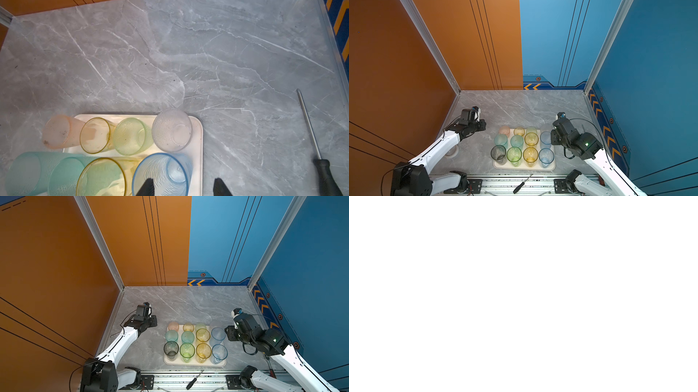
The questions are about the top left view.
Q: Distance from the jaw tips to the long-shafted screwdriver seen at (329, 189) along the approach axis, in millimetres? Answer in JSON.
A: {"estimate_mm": 97}
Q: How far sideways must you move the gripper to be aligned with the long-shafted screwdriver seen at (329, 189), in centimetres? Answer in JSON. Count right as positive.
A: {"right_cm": 27.5}
